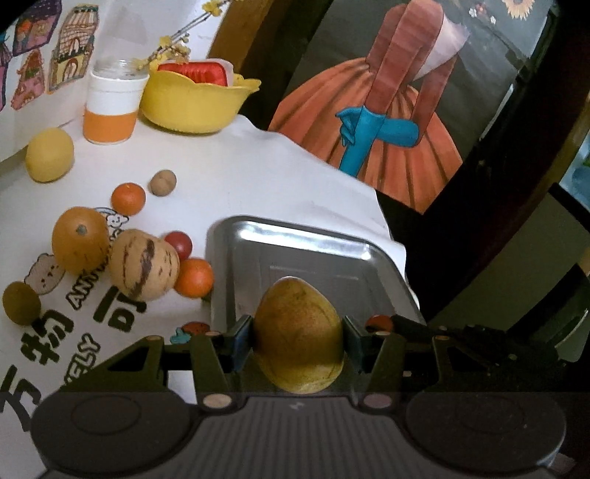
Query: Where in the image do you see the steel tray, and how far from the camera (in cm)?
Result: (x=313, y=258), 28.7 cm
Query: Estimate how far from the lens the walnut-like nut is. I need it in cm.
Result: ~24.4 cm
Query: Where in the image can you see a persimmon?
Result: (x=79, y=239)
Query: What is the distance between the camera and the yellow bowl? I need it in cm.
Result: ~32.4 cm
